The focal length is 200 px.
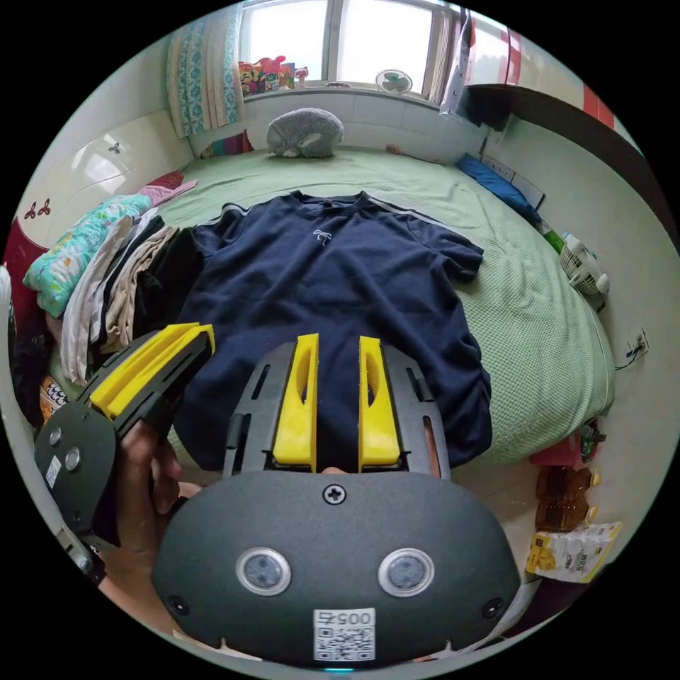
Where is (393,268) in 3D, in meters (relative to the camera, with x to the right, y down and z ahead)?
(0.101, -0.150, 0.363)

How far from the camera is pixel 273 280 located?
0.339 metres

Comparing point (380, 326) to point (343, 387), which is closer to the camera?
point (343, 387)

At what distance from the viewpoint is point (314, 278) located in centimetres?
35.2

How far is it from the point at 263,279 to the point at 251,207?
302mm

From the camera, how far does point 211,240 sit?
382 mm

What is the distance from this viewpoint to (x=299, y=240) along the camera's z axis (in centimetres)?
39.6

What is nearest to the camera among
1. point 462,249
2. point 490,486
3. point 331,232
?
point 490,486

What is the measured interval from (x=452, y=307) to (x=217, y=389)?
0.391 metres

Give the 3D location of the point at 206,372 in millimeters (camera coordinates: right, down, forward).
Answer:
(-200, 39, 250)

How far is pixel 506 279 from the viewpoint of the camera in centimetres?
37.4

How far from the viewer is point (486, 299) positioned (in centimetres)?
34.0

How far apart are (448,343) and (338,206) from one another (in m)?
0.436

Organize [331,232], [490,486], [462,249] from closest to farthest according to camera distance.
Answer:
1. [490,486]
2. [462,249]
3. [331,232]

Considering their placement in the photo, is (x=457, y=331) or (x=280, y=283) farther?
(x=280, y=283)

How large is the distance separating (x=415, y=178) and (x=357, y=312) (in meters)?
0.907

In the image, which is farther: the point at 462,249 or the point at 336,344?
the point at 462,249

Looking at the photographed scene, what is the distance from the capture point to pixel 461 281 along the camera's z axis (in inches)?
13.81

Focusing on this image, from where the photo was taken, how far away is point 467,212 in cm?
54.9

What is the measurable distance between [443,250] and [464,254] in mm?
46

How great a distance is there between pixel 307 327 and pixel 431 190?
82.4 cm

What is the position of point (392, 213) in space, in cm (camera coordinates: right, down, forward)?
(13.5, -35.5, 45.5)

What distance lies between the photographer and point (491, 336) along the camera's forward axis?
0.998ft
